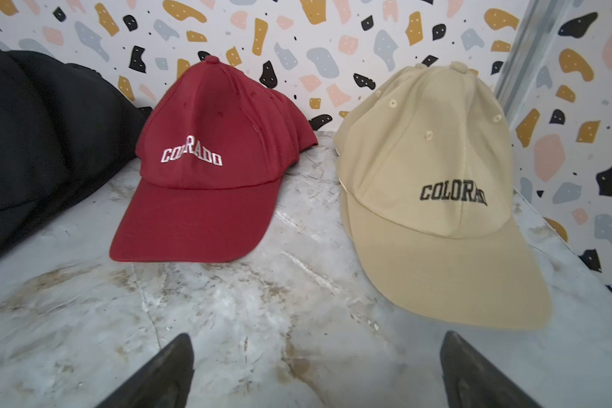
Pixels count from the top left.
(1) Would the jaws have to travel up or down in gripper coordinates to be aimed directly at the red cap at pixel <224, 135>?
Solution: up
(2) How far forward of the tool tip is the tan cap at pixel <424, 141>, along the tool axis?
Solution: 18.7 centimetres
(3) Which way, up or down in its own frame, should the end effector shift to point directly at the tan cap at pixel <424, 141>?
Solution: up
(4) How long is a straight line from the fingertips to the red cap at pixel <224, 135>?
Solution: 24.2 centimetres
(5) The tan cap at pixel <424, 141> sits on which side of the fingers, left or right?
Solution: right
